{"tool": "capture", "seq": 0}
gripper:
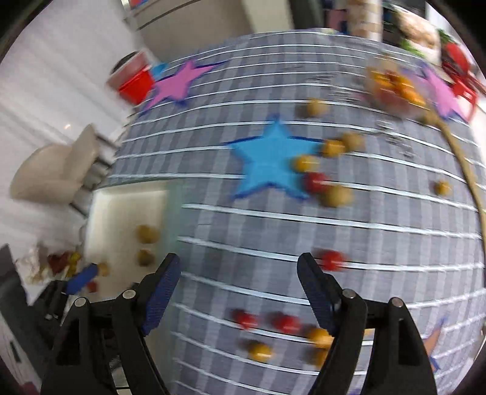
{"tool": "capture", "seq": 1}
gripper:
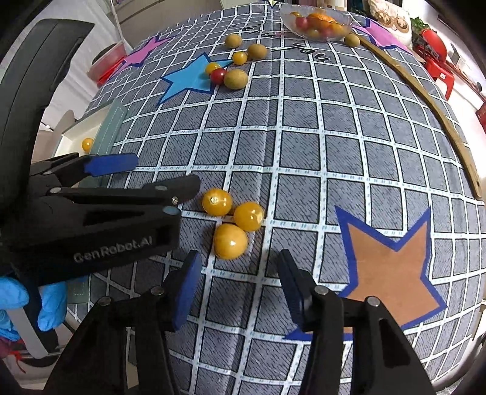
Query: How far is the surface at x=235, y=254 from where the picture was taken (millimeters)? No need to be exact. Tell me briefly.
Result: I'd estimate 121 millimeters.
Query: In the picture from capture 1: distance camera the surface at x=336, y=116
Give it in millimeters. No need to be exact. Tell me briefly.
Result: The depth is 148 millimeters.
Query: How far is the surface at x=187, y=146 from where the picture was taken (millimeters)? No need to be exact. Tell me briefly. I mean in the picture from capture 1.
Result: Around 176 millimeters.
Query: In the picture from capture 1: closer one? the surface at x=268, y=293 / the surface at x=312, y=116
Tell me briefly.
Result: The surface at x=268, y=293 is the nearer one.
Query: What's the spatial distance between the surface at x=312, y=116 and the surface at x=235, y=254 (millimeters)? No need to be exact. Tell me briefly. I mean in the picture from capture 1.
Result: Looks like 144 millimeters.
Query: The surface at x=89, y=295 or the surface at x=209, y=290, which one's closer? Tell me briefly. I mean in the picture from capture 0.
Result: Closer: the surface at x=209, y=290
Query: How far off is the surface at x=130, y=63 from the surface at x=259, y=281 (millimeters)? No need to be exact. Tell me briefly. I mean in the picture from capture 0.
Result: approx 1587 millimeters
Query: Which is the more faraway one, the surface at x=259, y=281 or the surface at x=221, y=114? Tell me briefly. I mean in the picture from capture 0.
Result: That would be the surface at x=221, y=114.
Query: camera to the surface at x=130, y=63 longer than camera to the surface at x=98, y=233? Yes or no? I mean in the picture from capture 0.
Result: yes
